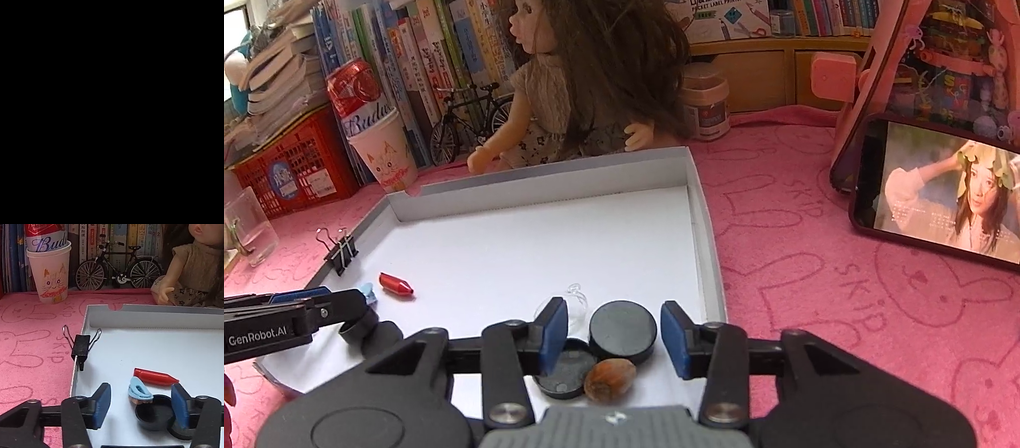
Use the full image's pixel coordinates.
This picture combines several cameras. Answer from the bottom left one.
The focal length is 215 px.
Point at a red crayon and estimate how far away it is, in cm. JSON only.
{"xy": [155, 377], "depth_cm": 20.8}
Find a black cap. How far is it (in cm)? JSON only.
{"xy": [154, 415], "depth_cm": 16.8}
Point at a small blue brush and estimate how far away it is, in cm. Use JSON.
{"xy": [139, 391], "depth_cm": 18.2}
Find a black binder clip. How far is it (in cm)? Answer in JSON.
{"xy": [80, 346], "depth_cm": 19.9}
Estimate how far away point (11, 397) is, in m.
0.177
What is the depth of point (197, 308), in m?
0.301
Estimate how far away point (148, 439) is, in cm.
16.1
